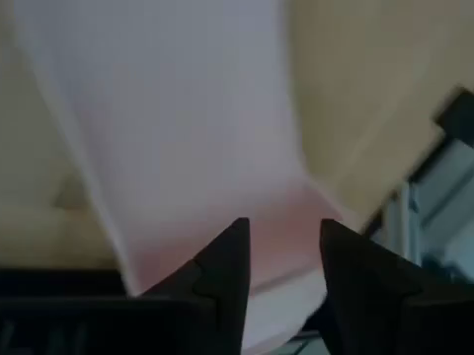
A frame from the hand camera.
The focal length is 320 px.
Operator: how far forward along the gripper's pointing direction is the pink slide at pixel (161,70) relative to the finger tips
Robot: 40 millimetres
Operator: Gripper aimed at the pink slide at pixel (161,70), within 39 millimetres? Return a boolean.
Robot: false
